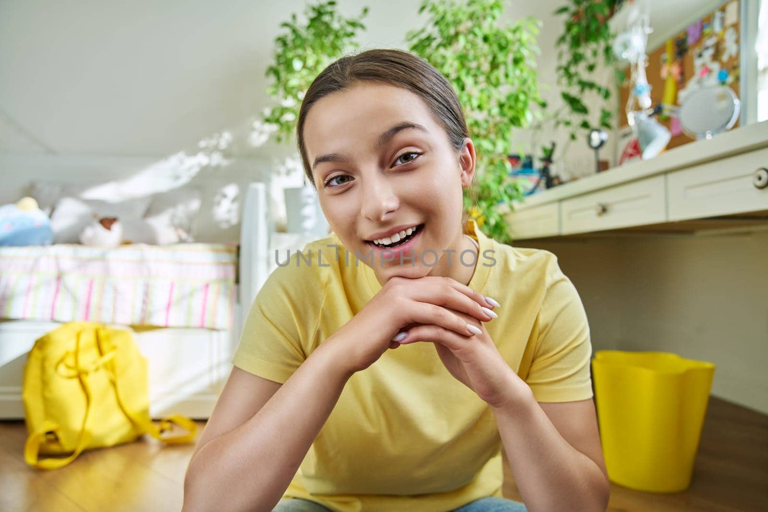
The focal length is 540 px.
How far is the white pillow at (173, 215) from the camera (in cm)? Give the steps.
Edges: (145, 214), (198, 214)
Actual span ≈ 26.3 cm
Span in the image = 198 − 145 = 53 px
Depth = focal length × actual span ÷ span in the image = 540 × 26.3 ÷ 53 = 268.0 cm
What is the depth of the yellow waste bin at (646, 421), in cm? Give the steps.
Edges: (653, 351), (653, 492)
Actual span ≈ 34.1 cm
Span in the image = 492 − 351 = 141 px
Depth = focal length × actual span ÷ span in the image = 540 × 34.1 ÷ 141 = 130.6 cm
